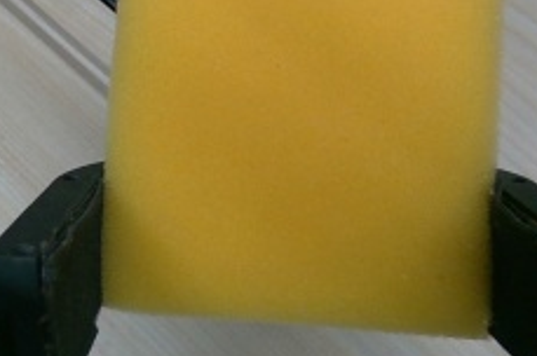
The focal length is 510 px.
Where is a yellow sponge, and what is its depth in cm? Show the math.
Pixel: (306, 90)
Endpoints: (111, 95), (493, 109)
Size in pixels = sqrt((493 - 111)^2 + (109 - 95)^2) = 382 px
Real size: about 6.6 cm
Distance from the camera = focal length * real size / size in pixels = 510 * 6.6 / 382 = 8.8 cm
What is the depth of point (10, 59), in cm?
23.2
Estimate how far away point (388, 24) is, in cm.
8.6
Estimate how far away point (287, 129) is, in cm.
8.7
